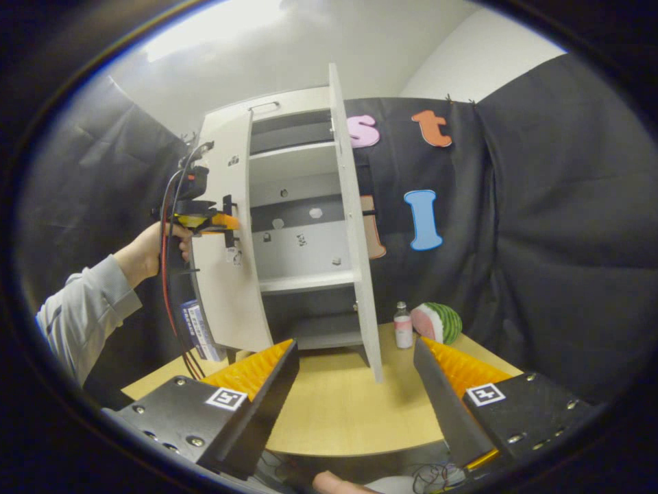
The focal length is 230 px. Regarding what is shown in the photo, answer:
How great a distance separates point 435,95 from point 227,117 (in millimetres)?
1527

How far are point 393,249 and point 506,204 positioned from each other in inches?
24.36

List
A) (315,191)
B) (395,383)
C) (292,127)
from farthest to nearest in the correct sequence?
(315,191)
(292,127)
(395,383)

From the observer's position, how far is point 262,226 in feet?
3.008

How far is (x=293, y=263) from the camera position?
0.906 meters

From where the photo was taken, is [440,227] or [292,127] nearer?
[292,127]

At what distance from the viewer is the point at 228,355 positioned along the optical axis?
25.65 inches

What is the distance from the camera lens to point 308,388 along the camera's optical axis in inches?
20.13

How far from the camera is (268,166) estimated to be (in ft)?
2.290

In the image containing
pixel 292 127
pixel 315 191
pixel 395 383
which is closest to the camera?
pixel 395 383

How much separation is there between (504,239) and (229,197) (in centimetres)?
115.1

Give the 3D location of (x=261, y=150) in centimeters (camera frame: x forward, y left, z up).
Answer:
(85.4, 30.7, 47.7)

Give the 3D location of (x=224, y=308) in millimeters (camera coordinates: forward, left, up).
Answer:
(582, 316, -202)

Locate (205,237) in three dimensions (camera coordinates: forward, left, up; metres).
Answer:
(0.589, 0.374, 0.033)

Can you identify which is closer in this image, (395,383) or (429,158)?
(395,383)

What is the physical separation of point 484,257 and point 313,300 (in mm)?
878

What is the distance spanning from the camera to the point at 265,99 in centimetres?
61.9

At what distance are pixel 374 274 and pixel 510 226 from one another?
0.715 meters

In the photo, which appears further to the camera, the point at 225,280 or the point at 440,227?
the point at 440,227

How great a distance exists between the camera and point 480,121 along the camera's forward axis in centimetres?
78.7

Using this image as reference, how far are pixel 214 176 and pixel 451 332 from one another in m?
0.999

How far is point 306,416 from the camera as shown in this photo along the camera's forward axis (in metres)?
0.371

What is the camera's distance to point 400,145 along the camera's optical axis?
92.3cm
